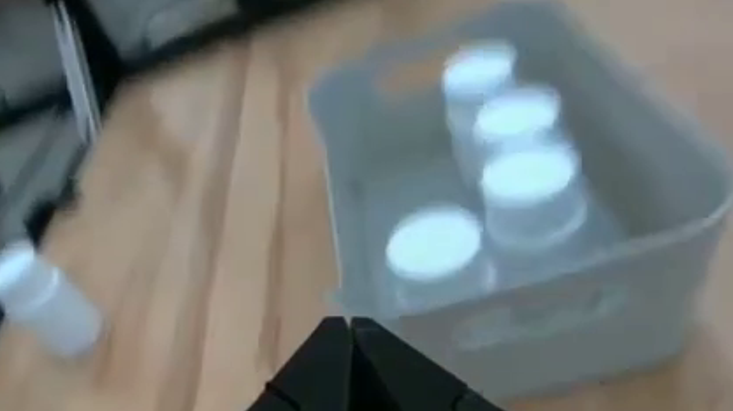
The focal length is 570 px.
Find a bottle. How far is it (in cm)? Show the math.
Pixel: (34, 292)
Endpoints: (22, 326), (64, 276)
Apparent size = sqrt((64 - 22)^2 + (326 - 276)^2) = 65 px
Physical size ≈ 3.9 cm
Depth = focal length * physical size / apparent size = 570 * 3.9 / 65 = 34.2 cm
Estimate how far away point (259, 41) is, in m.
0.632
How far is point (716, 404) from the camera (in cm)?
20.4
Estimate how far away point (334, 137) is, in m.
0.348
